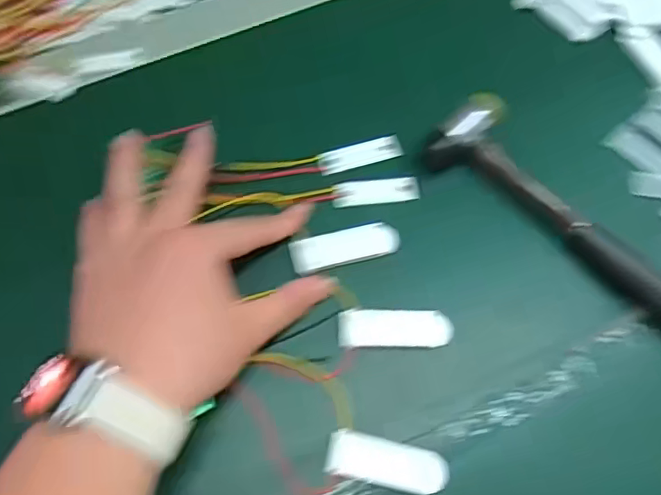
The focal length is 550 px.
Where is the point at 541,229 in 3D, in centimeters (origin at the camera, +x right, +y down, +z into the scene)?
(13.0, -1.1, 33.9)

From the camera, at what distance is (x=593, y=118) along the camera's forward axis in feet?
1.481

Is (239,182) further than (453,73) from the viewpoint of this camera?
No

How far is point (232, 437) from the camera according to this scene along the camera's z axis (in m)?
0.291

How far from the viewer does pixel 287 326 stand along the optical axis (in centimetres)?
30.7

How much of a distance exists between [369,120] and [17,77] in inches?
11.71

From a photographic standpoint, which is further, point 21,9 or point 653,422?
point 21,9

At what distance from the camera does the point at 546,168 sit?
1.572ft

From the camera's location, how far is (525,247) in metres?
0.341

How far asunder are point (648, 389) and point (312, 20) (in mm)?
400

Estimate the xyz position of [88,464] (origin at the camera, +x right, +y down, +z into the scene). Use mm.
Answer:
(-96, 87, 220)

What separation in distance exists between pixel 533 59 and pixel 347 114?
17.2 centimetres

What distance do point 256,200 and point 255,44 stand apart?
0.739 feet

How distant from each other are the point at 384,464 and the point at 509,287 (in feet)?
0.434

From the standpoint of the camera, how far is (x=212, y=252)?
0.279 meters

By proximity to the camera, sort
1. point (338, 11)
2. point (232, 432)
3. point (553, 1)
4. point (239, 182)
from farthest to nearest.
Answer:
point (338, 11) → point (553, 1) → point (239, 182) → point (232, 432)

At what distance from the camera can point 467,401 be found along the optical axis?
0.302m

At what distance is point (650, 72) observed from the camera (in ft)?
1.286

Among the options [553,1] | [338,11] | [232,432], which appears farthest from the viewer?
[338,11]

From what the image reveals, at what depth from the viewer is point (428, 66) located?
20.41 inches

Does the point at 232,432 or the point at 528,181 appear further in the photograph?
the point at 528,181

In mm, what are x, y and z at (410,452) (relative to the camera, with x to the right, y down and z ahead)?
(42, 107, 289)

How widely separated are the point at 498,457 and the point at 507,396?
0.041 meters
